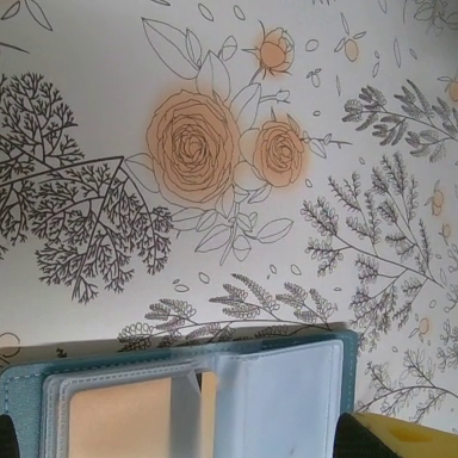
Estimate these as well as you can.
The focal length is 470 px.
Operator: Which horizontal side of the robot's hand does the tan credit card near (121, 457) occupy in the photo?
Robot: left
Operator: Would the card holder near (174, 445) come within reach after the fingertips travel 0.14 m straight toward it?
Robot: yes
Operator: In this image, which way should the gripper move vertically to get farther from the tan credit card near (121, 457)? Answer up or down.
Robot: up
